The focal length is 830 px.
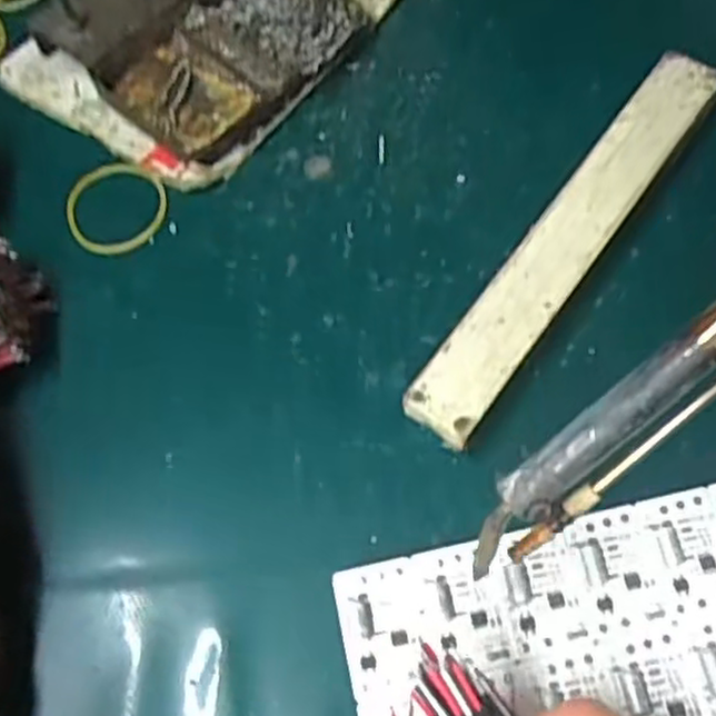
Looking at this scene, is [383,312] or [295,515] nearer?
[295,515]

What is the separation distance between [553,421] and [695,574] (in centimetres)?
7.5

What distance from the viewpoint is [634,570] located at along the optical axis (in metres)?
0.257

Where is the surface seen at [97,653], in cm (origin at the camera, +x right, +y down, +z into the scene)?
(-8.4, 9.6, 26.9)

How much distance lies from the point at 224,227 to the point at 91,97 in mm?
92

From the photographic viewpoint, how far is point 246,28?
0.389 metres

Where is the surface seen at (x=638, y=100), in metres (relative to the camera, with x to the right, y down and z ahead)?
(0.116, -0.106, 0.341)

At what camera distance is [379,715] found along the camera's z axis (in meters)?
0.243

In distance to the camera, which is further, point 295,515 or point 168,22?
point 168,22

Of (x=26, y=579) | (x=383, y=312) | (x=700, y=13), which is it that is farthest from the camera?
(x=700, y=13)

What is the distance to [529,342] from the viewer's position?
0.296 metres

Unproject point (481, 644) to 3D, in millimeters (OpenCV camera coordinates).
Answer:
(39, 90, 251)

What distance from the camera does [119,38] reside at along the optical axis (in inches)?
14.53

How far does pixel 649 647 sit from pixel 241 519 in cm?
14.3

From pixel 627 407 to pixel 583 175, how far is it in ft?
0.488

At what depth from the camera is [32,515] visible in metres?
0.300

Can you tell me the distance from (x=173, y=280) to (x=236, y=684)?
6.20 inches

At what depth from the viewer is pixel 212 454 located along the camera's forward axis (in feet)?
0.992

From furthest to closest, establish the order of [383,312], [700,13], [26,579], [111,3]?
[700,13], [111,3], [383,312], [26,579]

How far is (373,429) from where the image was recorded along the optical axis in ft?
0.994

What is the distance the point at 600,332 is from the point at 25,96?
272mm

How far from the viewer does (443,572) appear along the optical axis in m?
0.263

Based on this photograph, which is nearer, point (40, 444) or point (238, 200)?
point (40, 444)
